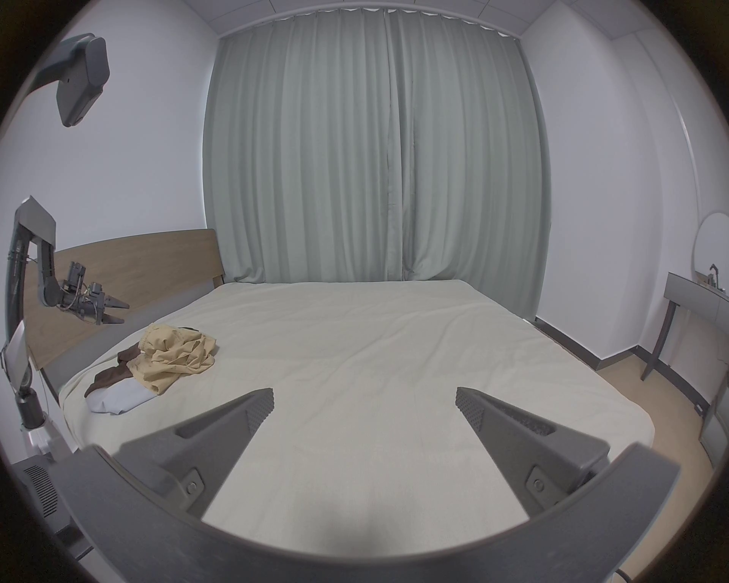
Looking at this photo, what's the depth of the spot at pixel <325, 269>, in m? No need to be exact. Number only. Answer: 1.47
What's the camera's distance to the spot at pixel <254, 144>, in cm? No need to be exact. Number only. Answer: 115
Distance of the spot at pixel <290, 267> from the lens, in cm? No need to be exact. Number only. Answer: 146
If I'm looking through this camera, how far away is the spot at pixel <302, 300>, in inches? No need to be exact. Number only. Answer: 43
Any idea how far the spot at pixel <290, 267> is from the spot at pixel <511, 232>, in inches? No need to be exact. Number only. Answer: 69
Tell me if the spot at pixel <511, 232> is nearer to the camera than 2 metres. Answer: Yes
